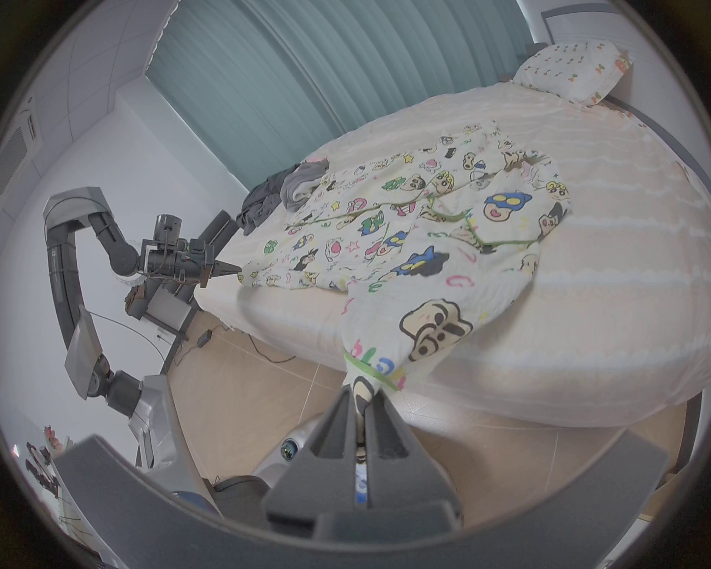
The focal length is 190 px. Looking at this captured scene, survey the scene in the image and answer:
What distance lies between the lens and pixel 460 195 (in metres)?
0.229

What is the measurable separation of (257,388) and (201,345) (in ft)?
3.456

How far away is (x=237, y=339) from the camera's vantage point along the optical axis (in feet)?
3.770

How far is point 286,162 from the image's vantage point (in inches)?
72.72

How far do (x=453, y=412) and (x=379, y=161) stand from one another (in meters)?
0.684

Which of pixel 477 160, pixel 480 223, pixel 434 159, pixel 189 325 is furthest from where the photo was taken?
pixel 189 325

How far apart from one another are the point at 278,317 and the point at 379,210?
0.253 m

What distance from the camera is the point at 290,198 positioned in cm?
59.4

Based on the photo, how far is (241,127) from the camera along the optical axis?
1.502 m

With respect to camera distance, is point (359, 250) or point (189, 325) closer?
point (359, 250)

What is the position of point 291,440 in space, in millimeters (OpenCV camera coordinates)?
(-134, 324, 324)

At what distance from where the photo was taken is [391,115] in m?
0.954

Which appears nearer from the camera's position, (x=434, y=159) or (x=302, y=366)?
(x=434, y=159)

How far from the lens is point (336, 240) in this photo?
0.330 metres

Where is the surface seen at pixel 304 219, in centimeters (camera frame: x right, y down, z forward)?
(-12.9, -16.8, 47.1)

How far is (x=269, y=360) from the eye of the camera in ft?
2.898

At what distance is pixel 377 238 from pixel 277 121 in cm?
207.3

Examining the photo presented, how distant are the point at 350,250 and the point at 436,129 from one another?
1.616ft

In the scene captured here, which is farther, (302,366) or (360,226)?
(302,366)

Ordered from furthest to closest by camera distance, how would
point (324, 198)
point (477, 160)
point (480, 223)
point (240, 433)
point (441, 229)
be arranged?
point (240, 433) → point (324, 198) → point (477, 160) → point (441, 229) → point (480, 223)

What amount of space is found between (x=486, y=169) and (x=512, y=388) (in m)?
0.301

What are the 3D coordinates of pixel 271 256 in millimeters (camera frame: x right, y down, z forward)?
(-208, -71, 455)

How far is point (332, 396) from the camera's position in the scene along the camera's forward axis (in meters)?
0.631
